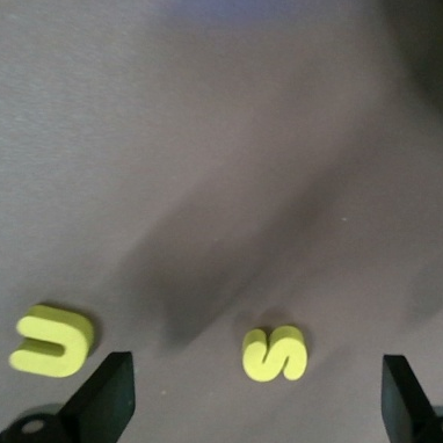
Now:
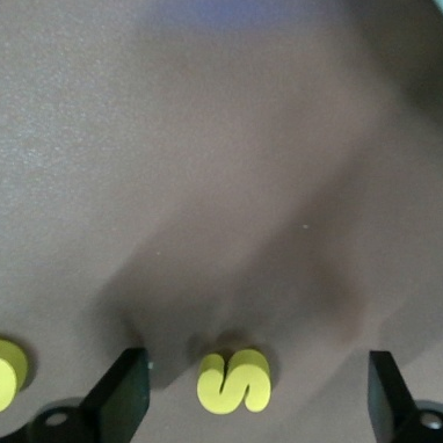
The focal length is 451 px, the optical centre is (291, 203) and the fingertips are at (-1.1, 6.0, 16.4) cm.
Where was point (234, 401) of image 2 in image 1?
[275, 370]
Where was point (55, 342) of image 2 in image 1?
[115, 315]
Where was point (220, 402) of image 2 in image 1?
[263, 371]
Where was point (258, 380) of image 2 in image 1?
[296, 353]
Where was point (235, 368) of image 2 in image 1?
[276, 341]
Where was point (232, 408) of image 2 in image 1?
[272, 377]
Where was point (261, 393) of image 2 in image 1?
[298, 364]
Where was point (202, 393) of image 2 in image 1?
[247, 363]
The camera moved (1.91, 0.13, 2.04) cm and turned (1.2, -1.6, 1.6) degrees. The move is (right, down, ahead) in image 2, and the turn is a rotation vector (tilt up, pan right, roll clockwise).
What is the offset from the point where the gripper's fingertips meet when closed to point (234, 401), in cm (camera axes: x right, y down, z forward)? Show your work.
In image 1: (275, 370)
Lens distortion: small
Corrected for the turn = (275, 370) rotated by (-1.2, 1.6, -1.6) degrees = (292, 381)
Shift in x = 292 - 234 = 58 px
Pixels from centre = 292 - 291 = 1 px
Depth = (focal length * move right - pixels from centre * move ahead) / shift = (451 * 1.91 - 1 * 2.04) / 58 = (861.41 - 2.04) / 58 = 859.37 / 58 = 14.8 cm
Right of the camera = (x - centre x) * depth / focal length = (234 - 291) * 14.8 / 451 = -1.9 cm
Down from the camera = (y - centre y) * depth / focal length = (401 - 203) * 14.8 / 451 = 6.5 cm
From the fingertips = (right, down, depth) - fingertips = (-1.9, 6.5, 14.8) - (-1.1, 6.0, 16.4) = (-0.8, 0.5, -1.6) cm
Would closing now pinch that exact spot? yes
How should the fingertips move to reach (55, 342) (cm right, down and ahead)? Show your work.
In image 1: (115, 315)
Lens distortion: small
Corrected for the turn = (115, 315) rotated by (-1.2, 1.6, -1.6) degrees = (132, 329)
Shift in x = 132 - 55 = 77 px
Pixels from centre = 132 - 291 = -159 px
Depth = (focal length * move right - pixels from centre * move ahead) / shift = (451 * 1.91 - (-159) * 2.04) / 77 = (861.41 - (-324.36)) / 77 = 1185.77 / 77 = 15.4 cm
Right of the camera = (x - centre x) * depth / focal length = (55 - 291) * 15.4 / 451 = -8.1 cm
Down from the camera = (y - centre y) * depth / focal length = (342 - 203) * 15.4 / 451 = 4.7 cm
From the fingertips = (right, down, depth) - fingertips = (-8.1, 4.7, 15.4) - (-1.1, 6.0, 16.4) = (-7.0, -1.3, -1.0) cm
Would closing now pinch that exact spot? no
